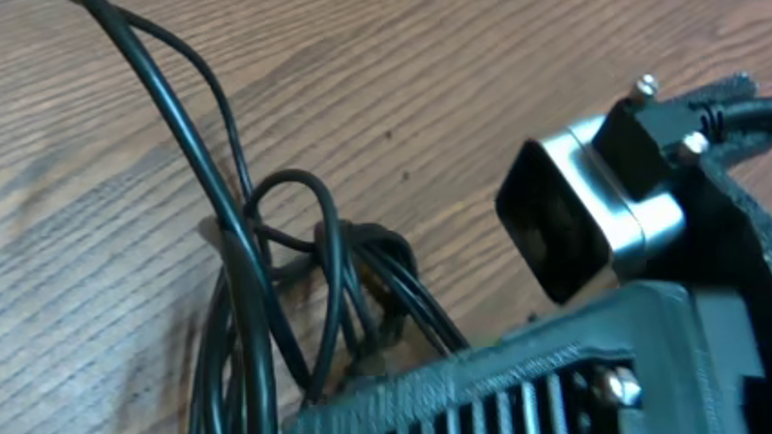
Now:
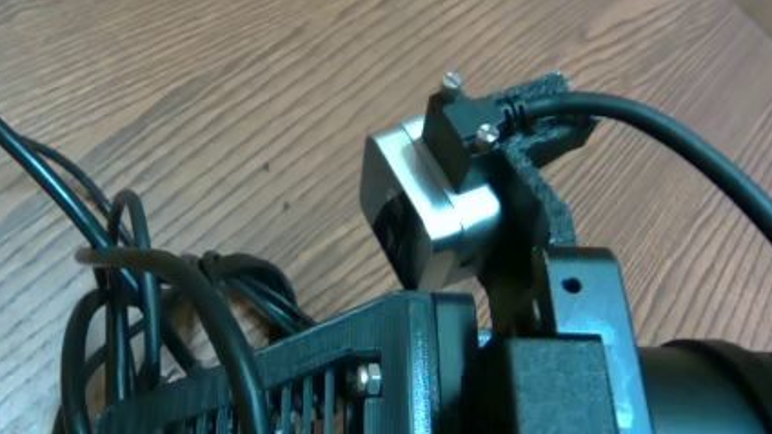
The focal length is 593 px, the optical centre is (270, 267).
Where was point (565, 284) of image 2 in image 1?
moved
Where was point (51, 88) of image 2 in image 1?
[190, 34]
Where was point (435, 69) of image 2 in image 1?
[560, 53]
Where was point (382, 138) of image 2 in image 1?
moved
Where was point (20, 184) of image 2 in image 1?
[157, 126]
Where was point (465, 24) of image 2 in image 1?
[593, 10]
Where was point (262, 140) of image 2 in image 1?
[386, 108]
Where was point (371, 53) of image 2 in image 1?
[497, 31]
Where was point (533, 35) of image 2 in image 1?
[661, 27]
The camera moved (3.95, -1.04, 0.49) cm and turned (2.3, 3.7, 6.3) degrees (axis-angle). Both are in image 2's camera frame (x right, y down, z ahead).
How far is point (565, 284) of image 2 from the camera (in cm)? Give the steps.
In image 1: it moved, so can't triangulate
Depth ~ 9.9 cm
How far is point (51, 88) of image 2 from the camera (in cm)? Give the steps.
In image 1: (190, 34)
Lens distortion: small
With the camera's turn undone = (190, 34) rotated by (-2.3, -3.7, -6.3) degrees = (128, 71)
Disparity in x = 128 - 51 = 77 px
Pixels from centre = 128 - 270 = -142 px
Depth = (focal length * move right - pixels from centre * move ahead) / disparity = (593 * 3.95 - (-142) * 0.49) / 77 = (2342.35 - (-69.58)) / 77 = 2411.93 / 77 = 31.3 cm
